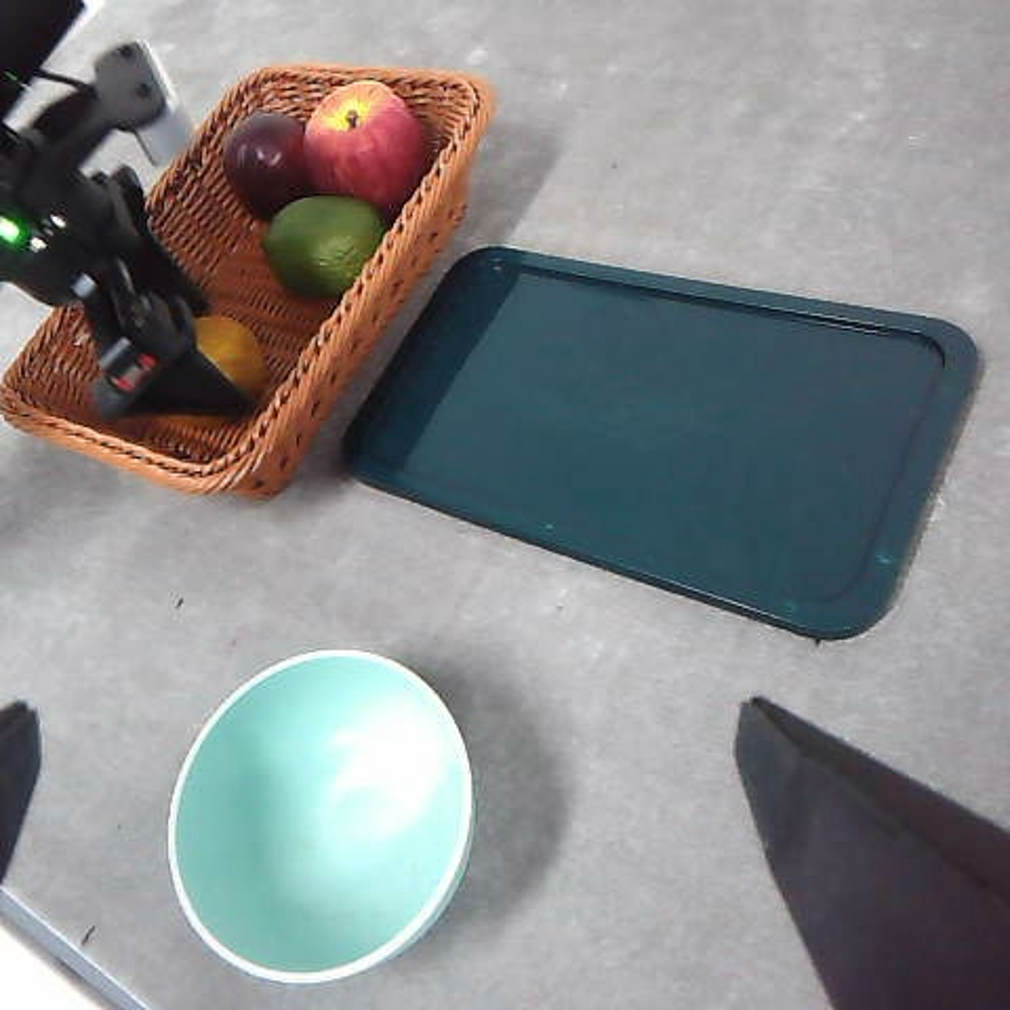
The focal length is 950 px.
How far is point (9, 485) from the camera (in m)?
0.581
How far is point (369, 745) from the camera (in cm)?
41.4
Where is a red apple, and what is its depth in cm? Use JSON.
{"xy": [362, 135], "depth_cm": 51.9}
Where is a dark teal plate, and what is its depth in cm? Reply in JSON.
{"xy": [733, 447], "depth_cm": 42.8}
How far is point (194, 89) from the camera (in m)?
0.748
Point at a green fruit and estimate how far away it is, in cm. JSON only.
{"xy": [320, 240], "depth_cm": 51.3}
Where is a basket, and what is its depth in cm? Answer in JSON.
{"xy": [316, 341], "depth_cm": 46.9}
